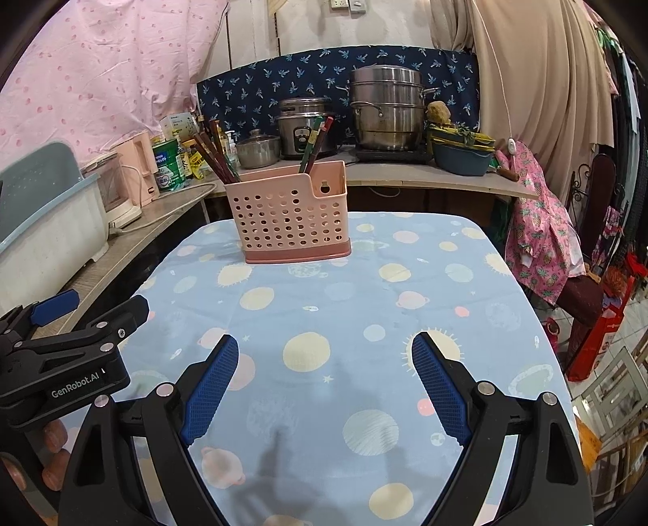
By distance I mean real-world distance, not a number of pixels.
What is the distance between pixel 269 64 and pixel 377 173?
0.846 metres

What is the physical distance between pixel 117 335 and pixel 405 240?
43.3 centimetres

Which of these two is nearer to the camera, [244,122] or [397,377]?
[397,377]

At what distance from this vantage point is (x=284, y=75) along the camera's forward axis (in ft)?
3.022

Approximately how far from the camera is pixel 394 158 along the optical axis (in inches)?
31.34

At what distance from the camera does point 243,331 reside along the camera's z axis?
0.297 metres

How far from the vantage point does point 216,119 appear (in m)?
1.093

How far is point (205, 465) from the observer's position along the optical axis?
0.159m

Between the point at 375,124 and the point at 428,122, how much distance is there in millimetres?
271

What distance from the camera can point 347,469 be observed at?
0.159 metres

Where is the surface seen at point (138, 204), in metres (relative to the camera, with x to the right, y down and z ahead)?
(-0.582, -0.208, 0.601)

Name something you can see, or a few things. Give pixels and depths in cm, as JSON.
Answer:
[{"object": "pink perforated utensil holder", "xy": [290, 215], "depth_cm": 36.8}]

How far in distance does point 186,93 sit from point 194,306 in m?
1.229

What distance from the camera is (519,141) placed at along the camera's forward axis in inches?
31.76

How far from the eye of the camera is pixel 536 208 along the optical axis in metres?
0.660

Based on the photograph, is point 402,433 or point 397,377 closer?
point 402,433

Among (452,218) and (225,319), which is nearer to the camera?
(225,319)

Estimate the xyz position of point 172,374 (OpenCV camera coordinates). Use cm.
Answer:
(-18.6, 12.4, 24.5)
